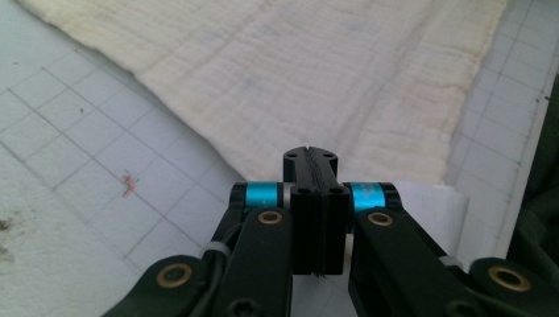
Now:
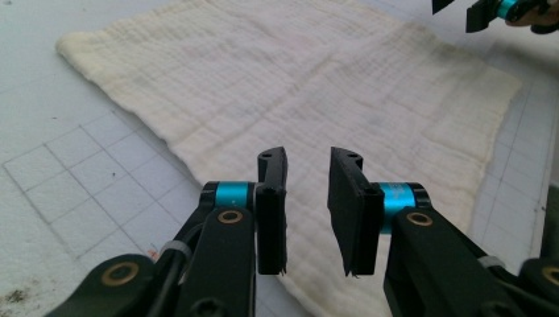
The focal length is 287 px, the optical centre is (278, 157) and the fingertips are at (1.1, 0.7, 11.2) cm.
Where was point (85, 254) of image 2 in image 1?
[61, 184]
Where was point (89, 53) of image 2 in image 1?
out of view
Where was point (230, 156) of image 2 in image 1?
[201, 82]
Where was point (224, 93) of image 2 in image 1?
[191, 18]
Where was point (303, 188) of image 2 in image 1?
[280, 106]
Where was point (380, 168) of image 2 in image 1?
[362, 68]
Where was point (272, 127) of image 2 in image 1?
[243, 48]
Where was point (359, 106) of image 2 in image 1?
[338, 14]
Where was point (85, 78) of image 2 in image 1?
[42, 21]
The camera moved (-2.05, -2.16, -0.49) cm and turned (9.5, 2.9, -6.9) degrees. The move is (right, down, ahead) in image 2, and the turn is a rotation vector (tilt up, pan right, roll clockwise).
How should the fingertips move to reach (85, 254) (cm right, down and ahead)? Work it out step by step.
In image 1: (61, 184)
Lens distortion: small
Corrected for the turn = (61, 184) rotated by (-9.5, -2.9, 6.9) degrees = (27, 206)
Disparity in x = 27 - 85 = -58 px
Pixels from centre = 27 - 278 = -251 px
Depth = (focal length * move right - pixels from centre * move ahead) / disparity = (287 * (-2.05) - (-251) * (-0.49)) / (-58) = (-588.35 - 122.99) / (-58) = -711.34 / (-58) = 12.3 cm
Right of the camera = (x - centre x) * depth / focal length = (85 - 278) * 12.3 / 287 = -8.3 cm
Down from the camera = (y - centre y) * depth / focal length = (254 - 157) * 12.3 / 287 = 4.2 cm
Offset = (right, down, depth) - fingertips = (-8.3, 4.2, 12.3) - (1.1, 0.7, 11.2) = (-9.4, 3.5, 1.1) cm
Between the fingers? no
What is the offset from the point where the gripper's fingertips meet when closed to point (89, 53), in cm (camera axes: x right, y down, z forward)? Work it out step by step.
In image 1: out of view, so can't triangulate
Estimated depth ~ 21.2 cm
Right of the camera ~ -14.1 cm
Down from the camera ~ -7.8 cm
Offset = (right, down, depth) - fingertips = (-14.1, -7.8, 21.2) - (1.1, 0.7, 11.2) = (-15.2, -8.5, 10.0) cm
Between the fingers? no
